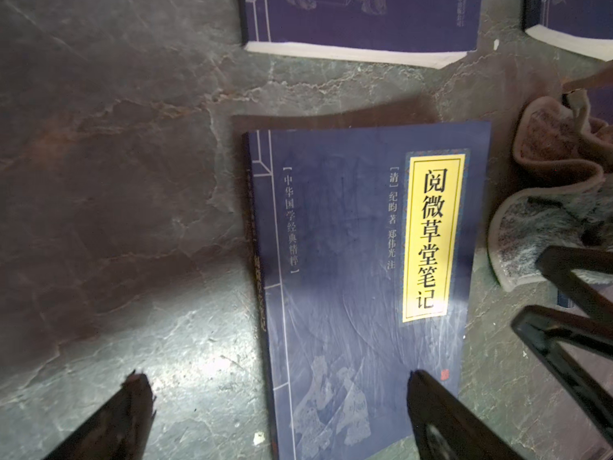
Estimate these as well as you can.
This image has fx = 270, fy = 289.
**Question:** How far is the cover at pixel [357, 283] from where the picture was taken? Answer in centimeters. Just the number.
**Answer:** 16.2

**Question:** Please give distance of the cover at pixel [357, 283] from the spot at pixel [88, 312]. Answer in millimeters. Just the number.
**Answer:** 132

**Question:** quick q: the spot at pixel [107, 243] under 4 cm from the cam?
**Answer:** no

